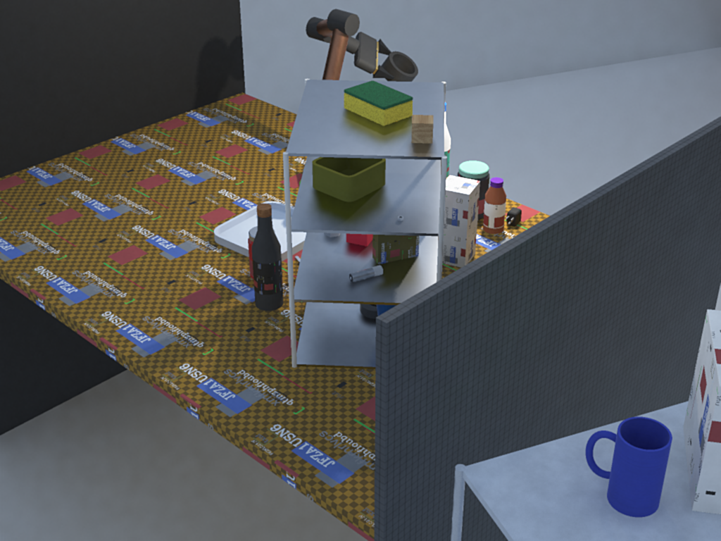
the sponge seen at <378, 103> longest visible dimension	0.4 feet
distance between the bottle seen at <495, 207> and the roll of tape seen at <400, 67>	2.5 feet
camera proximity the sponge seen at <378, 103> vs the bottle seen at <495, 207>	the sponge
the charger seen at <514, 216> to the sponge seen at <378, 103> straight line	2.3 feet
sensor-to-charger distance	8.2 feet
